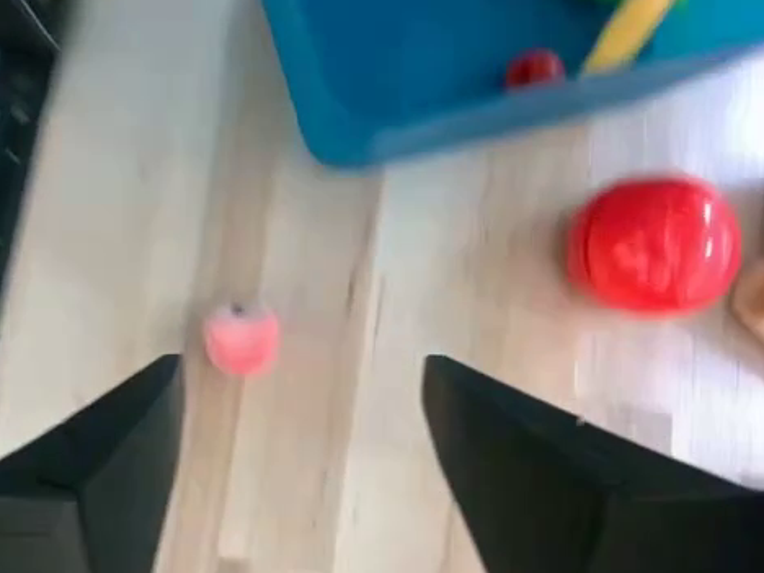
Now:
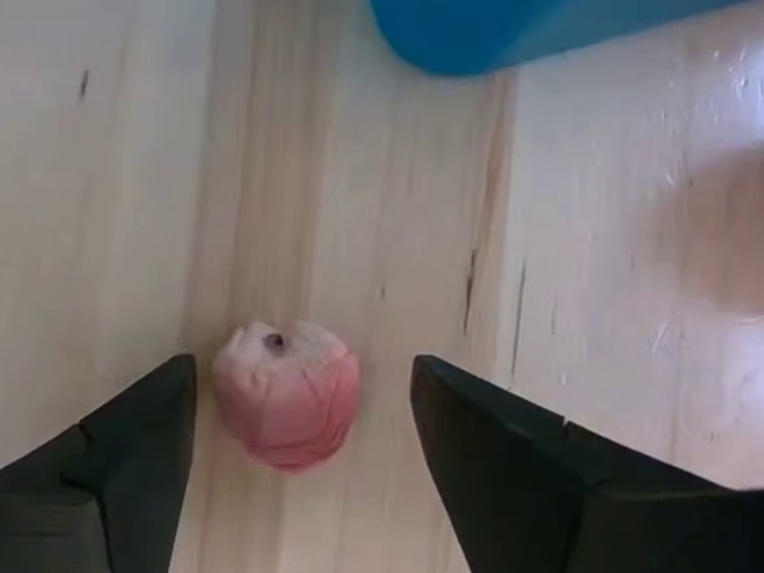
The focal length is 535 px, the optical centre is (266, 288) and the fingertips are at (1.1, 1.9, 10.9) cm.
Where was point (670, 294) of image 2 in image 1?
[470, 303]
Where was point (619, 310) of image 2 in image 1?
[439, 309]
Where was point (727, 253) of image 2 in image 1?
[504, 277]
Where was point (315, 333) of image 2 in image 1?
[259, 307]
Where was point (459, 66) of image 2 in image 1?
[345, 157]
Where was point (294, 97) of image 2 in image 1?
[256, 181]
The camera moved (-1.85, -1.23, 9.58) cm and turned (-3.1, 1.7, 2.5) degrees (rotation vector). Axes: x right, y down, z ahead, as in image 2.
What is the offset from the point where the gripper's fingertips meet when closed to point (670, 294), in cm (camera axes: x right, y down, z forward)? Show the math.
Same point in image 1: (470, 303)
Lens distortion: small
Corrected for the turn = (470, 303) rotated by (3.1, -1.7, -2.5) degrees = (452, 266)
Parallax in x = 452 − 670 = -218 px
Pixels from centre = 452 − 266 = 186 px
Depth = (focal length × move right − pixels from centre × move ahead) / parallax = (535 × (-1.85) − 186 × 9.58) / (-218) = (-989.75 − 1781.88) / (-218) = -2771.63 / (-218) = 12.7 cm
Right of the camera = (x − centre x) × depth / focal length = (670 − 266) × 12.7 / 535 = 9.6 cm
Down from the camera = (y − centre y) × depth / focal length = (294 − 288) × 12.7 / 535 = 0.1 cm
Offset = (right, down, depth) − fingertips = (9.6, 0.1, 12.7) − (1.1, 1.9, 10.9) = (8.5, -1.8, 1.8) cm
Between the fingers? no
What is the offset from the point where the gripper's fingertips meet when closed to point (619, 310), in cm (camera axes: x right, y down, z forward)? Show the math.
Same point in image 1: (439, 309)
Lens distortion: small
Corrected for the turn = (439, 309) rotated by (3.1, -1.7, -2.5) degrees = (422, 273)
Parallax in x = 422 − 619 = -197 px
Pixels from centre = 422 − 266 = 156 px
Depth = (focal length × move right − pixels from centre × move ahead) / parallax = (535 × (-1.85) − 156 × 9.58) / (-197) = (-989.75 − 1494.48) / (-197) = -2484.23 / (-197) = 12.6 cm
Right of the camera = (x − centre x) × depth / focal length = (619 − 266) × 12.6 / 535 = 8.3 cm
Down from the camera = (y − centre y) × depth / focal length = (310 − 288) × 12.6 / 535 = 0.5 cm
Offset = (right, down, depth) − fingertips = (8.3, 0.5, 12.6) − (1.1, 1.9, 10.9) = (7.2, -1.4, 1.7) cm
Between the fingers? no
